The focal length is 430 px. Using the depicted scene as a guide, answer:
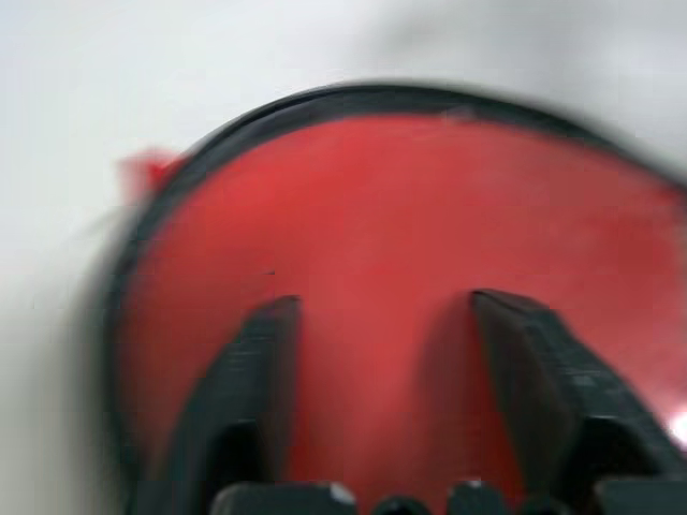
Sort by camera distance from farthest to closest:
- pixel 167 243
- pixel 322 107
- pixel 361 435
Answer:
pixel 322 107 > pixel 167 243 > pixel 361 435

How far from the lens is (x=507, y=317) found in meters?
0.083

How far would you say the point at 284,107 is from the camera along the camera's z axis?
0.157m

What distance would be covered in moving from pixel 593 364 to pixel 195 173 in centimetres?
11.7

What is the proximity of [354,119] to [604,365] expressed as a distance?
114mm

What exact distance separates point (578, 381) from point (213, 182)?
4.36 inches

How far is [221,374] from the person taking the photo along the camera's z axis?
0.068 meters

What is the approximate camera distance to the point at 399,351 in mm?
101

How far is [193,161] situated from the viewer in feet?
0.446

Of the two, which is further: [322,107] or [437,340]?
[322,107]

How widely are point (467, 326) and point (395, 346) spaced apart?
0.018 metres

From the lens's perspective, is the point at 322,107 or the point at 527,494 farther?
the point at 322,107

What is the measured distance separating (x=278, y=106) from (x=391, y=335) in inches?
3.91

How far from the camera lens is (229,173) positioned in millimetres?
135

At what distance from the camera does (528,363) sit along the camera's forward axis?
0.071 meters

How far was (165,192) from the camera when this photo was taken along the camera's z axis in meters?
0.126

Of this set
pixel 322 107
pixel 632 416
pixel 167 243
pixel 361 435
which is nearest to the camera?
pixel 632 416

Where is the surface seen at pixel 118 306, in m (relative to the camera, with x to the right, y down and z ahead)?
(-0.055, 0.011, 0.102)

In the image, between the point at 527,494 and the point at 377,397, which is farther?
the point at 377,397

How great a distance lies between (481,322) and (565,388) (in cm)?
3.5

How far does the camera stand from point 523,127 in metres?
0.149

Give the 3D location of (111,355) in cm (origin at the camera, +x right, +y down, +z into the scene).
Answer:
(-5.1, 2.1, 9.3)

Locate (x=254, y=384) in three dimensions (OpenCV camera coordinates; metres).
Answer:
(-0.014, 0.019, 0.065)
